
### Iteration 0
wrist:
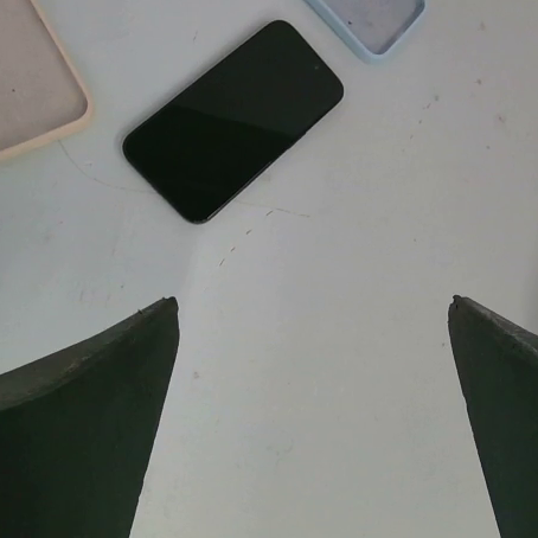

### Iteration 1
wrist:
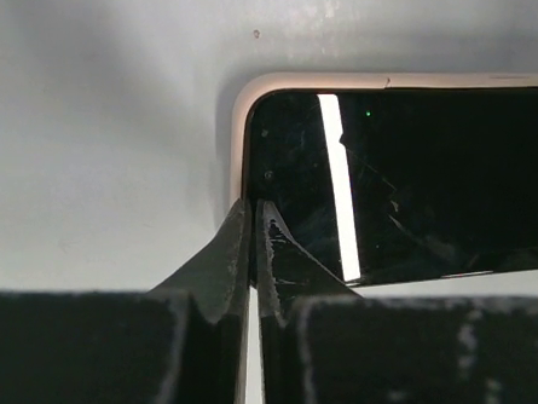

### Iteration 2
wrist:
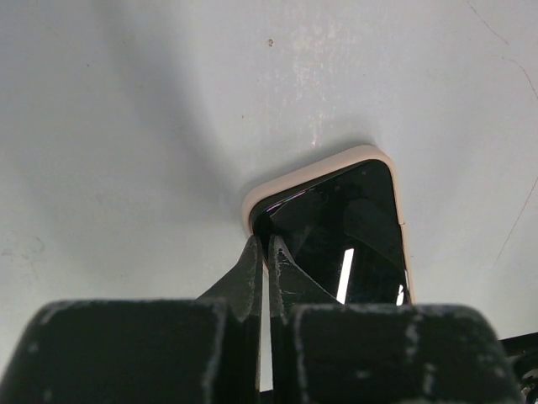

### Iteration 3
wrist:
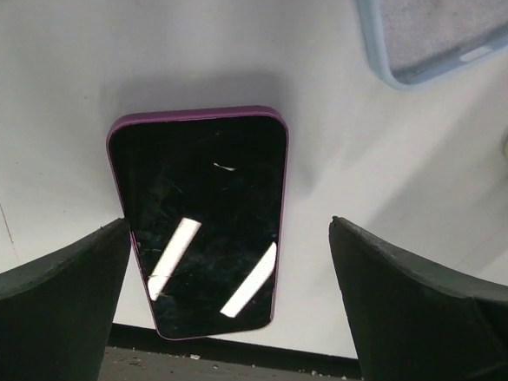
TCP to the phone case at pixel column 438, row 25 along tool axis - 45 mm
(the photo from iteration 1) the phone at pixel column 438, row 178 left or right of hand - Right
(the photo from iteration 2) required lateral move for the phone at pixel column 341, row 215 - Right
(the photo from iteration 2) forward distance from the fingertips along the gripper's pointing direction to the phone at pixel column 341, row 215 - 13 mm
